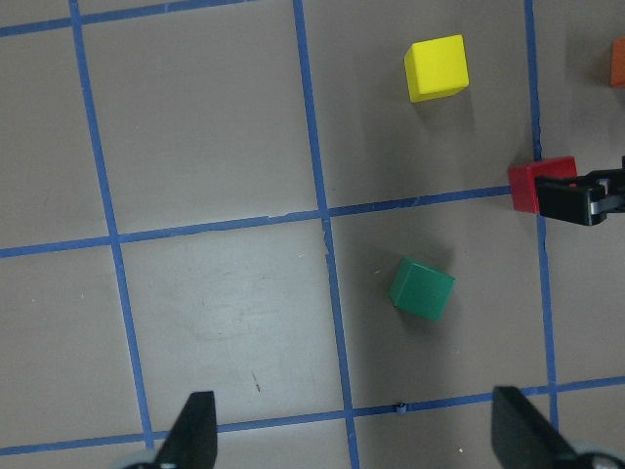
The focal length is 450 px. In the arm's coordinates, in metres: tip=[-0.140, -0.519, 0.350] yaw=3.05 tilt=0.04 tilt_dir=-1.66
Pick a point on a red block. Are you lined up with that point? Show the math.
Red block: pixel (561, 166)
Where the gripper would land: (328, 265)
Gap right in the image ≈ 0.232 m
Gap up in the image ≈ 0.103 m
Image right, in the arm's axes = (cos(yaw), sin(yaw)) = (cos(3.05), sin(3.05)) = (-0.996, 0.091)
Image up, in the arm's axes = (-sin(yaw), cos(yaw)) = (-0.091, -0.996)
Move = gap right × image right + gap up × image up = 0.232 × (-0.996, 0.091) + 0.103 × (-0.091, -0.996) = (-0.240, -0.081) m
New position = tip + move = (-0.140, -0.519) + (-0.240, -0.081) = (-0.380, -0.600) m
Length of the move = √((-0.240)² + (-0.081)²) = 0.253 m
Lined up (within 0.02 m)? 0.253 ≥ 0.02, so no
